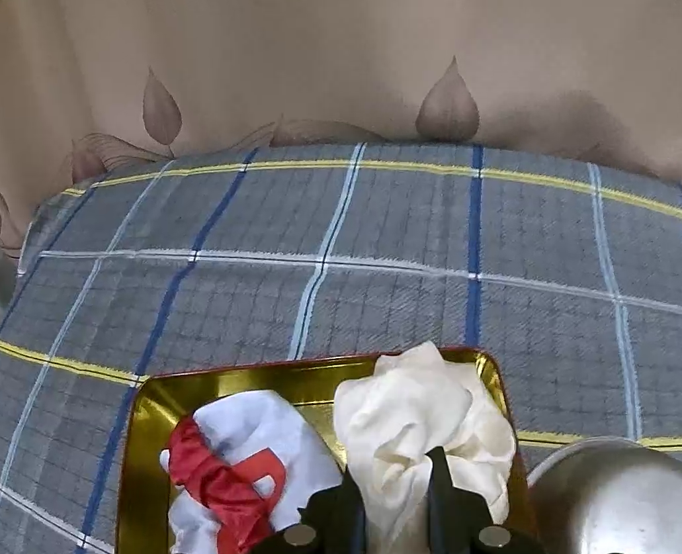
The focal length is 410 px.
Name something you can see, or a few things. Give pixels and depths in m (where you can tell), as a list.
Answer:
- crumpled cream cloth [423,427]
- gold tray [137,441]: 0.167 m
- curtain [403,24]: 0.268 m
- steel bowl [621,513]: 0.118 m

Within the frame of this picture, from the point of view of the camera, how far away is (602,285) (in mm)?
245

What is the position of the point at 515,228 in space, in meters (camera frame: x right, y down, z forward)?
(0.129, -0.040, 0.285)

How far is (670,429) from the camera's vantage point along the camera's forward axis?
17.1cm

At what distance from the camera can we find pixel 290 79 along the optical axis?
32.6 centimetres

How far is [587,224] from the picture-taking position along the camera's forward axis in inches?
11.05

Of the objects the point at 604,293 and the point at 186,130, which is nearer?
the point at 604,293

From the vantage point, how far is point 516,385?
0.680ft

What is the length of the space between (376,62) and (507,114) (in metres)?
0.115

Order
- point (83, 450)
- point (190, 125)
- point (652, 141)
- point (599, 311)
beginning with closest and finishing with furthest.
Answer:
point (83, 450)
point (599, 311)
point (652, 141)
point (190, 125)

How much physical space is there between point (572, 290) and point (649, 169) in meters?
0.189

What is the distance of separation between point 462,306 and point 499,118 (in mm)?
177

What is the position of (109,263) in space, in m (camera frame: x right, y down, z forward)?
(-0.204, -0.020, 0.317)

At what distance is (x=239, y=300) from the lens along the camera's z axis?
0.878 feet

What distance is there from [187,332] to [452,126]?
26.4 cm

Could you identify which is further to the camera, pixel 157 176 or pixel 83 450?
pixel 157 176

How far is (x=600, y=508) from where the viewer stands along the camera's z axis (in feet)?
0.401

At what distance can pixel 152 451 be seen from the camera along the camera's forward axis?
175mm
